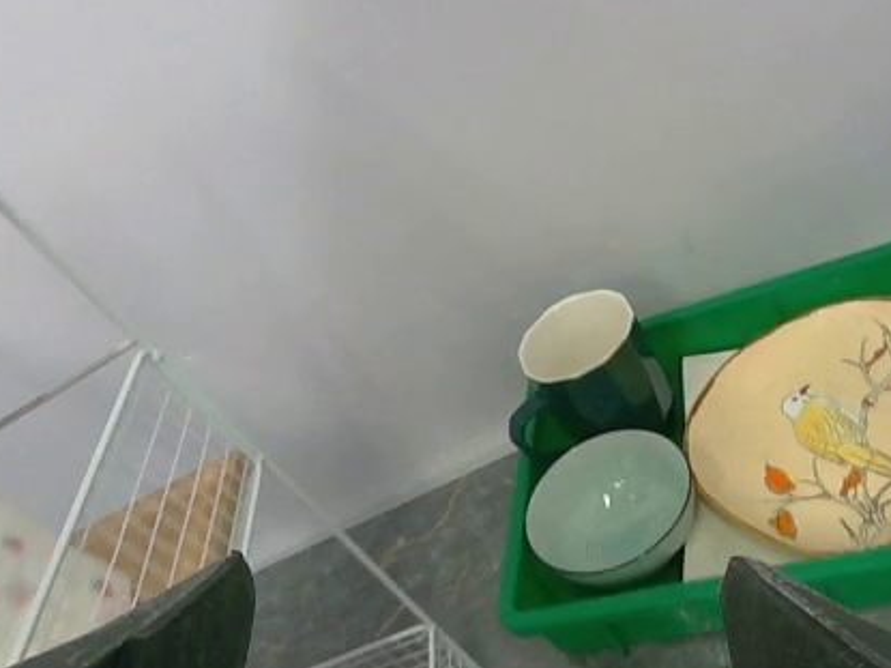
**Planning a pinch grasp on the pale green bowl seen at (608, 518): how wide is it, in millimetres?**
107 mm

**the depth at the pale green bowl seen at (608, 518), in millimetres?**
528 mm

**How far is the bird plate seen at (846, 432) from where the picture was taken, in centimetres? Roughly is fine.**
52 cm

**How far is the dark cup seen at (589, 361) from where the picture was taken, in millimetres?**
550 mm

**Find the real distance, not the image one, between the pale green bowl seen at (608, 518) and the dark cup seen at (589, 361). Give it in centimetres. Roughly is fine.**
10 cm

